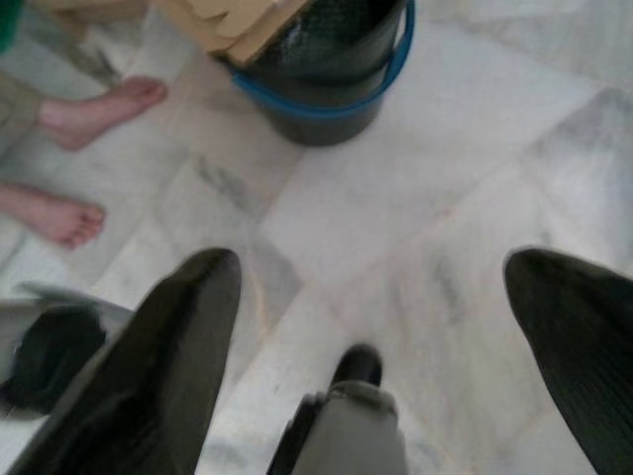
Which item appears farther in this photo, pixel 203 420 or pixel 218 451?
pixel 218 451

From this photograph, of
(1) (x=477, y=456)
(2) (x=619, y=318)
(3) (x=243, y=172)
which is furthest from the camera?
(3) (x=243, y=172)

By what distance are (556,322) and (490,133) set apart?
65.1cm

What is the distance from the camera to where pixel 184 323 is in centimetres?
6.6

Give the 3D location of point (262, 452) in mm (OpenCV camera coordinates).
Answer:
(-85, 343, 631)

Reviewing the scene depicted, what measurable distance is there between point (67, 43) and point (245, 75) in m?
0.66

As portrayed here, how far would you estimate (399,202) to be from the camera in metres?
0.66

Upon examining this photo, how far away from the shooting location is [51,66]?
0.86m

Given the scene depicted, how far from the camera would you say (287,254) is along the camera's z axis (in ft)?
2.23

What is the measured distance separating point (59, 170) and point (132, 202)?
0.19 m

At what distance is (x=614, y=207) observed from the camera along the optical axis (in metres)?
0.61

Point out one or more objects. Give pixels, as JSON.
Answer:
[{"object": "black bin", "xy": [326, 73]}]

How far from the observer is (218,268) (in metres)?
0.09

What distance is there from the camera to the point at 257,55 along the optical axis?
1.488ft

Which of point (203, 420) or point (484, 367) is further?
point (484, 367)

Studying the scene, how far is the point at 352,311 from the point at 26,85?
693 millimetres

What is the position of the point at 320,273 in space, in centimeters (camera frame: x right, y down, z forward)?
(0.8, 6.4, 66.3)

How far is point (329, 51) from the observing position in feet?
1.94
